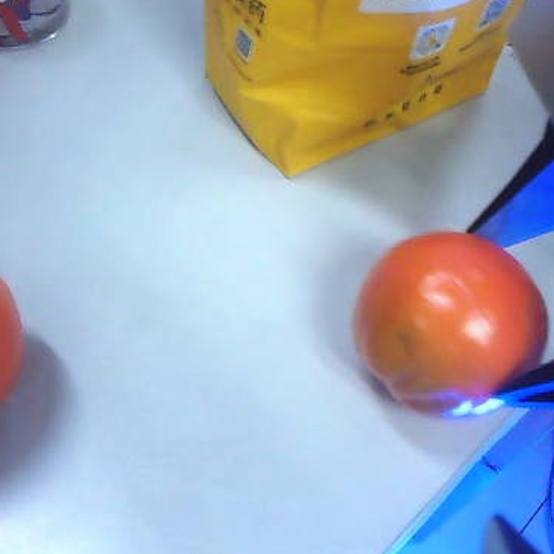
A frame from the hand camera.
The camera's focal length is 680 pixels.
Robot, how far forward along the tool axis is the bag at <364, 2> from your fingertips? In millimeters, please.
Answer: 235 millimeters from the fingertips.
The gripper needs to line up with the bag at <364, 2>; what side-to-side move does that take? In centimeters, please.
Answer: Probably 4.0 centimeters to the right.
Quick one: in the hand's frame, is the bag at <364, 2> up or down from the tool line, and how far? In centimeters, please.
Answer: It's 3.1 centimeters up.
